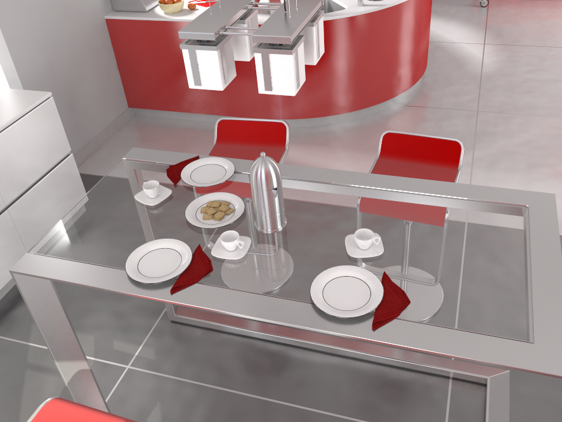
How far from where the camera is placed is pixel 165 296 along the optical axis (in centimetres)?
171

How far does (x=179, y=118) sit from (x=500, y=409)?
3.47 meters

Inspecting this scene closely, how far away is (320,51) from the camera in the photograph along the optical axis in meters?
1.60

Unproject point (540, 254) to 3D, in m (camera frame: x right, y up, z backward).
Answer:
(0.80, -0.14, -1.72)

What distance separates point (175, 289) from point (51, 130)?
206 cm

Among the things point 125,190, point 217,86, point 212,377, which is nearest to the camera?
point 217,86

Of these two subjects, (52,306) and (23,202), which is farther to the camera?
(23,202)

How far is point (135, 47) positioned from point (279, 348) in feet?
9.42

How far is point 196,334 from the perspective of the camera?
289 centimetres

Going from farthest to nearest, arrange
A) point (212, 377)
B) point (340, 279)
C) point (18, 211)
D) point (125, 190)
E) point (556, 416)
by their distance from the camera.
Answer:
point (18, 211) → point (212, 377) → point (556, 416) → point (125, 190) → point (340, 279)

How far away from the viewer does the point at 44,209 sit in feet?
11.1

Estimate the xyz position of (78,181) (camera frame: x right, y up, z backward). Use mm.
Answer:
(-1305, 188, -3650)

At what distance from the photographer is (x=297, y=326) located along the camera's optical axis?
1.58 metres

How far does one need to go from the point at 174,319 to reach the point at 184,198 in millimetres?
1059

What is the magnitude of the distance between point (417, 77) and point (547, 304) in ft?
11.8

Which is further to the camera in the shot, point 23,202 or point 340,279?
point 23,202

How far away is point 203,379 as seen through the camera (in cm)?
267

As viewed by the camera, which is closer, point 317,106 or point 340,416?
point 340,416

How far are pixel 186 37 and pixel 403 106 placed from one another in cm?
354

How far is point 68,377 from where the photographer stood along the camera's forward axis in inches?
87.2

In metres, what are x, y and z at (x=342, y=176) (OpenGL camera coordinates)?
(0.24, 0.13, -2.15)

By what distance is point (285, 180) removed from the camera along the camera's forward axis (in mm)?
2159

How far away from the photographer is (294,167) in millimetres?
2231
